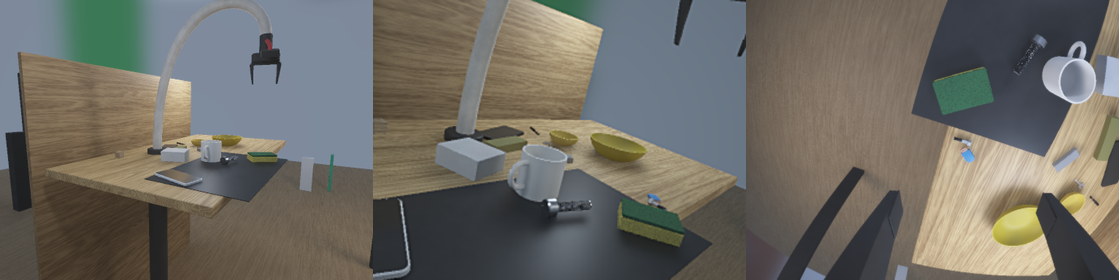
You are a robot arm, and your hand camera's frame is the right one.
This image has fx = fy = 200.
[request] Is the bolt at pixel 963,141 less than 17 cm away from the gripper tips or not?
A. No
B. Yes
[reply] A
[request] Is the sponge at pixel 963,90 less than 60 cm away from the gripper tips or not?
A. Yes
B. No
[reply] A
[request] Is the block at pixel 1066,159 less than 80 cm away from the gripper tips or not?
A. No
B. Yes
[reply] B
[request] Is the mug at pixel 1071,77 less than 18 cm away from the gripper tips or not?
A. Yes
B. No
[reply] B
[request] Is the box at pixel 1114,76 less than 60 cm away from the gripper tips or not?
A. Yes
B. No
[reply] A
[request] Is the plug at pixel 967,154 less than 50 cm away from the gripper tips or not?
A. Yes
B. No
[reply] A
